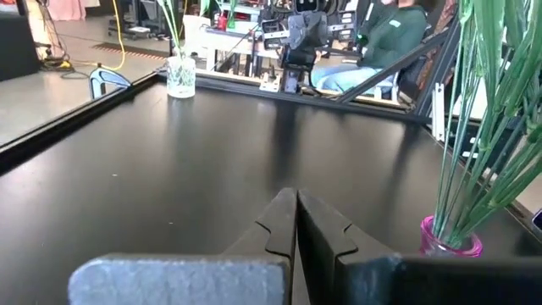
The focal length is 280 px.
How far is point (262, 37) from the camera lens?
54.8cm

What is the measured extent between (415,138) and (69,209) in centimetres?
64.9

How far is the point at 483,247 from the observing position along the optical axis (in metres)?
0.339

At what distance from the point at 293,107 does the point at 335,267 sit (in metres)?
0.657

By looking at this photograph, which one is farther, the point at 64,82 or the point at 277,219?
the point at 64,82

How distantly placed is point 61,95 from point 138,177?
312.7 cm

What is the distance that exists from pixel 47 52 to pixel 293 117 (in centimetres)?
427.8

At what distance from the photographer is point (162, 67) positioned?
0.782 meters

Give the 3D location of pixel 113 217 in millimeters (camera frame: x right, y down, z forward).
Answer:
(-177, 69, 302)

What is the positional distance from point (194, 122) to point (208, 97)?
0.160 meters

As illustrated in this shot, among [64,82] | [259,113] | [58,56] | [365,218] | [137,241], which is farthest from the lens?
[58,56]

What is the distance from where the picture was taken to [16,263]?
242 mm

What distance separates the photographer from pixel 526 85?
5.96 inches

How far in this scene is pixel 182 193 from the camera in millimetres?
353

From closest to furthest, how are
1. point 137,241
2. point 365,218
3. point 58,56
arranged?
point 137,241, point 365,218, point 58,56

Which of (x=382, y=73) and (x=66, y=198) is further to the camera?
(x=382, y=73)

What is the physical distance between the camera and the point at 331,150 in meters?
0.517

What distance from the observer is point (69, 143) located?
419mm

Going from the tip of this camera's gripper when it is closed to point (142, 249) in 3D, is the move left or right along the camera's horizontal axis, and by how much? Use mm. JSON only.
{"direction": "left", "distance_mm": 140}

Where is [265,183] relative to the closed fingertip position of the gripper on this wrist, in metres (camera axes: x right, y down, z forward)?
(-0.021, 0.022, 0.286)

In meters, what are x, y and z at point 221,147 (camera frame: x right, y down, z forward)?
(-0.088, -0.012, 0.472)

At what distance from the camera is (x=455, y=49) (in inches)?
25.69

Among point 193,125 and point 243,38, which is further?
point 243,38

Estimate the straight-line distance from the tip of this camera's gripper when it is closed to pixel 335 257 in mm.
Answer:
49

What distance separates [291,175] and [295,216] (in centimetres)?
34.4

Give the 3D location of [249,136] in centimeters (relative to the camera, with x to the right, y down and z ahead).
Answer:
(-4.4, -3.4, 52.3)

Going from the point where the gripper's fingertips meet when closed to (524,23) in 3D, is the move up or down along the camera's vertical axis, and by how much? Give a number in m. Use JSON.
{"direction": "up", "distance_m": 0.091}
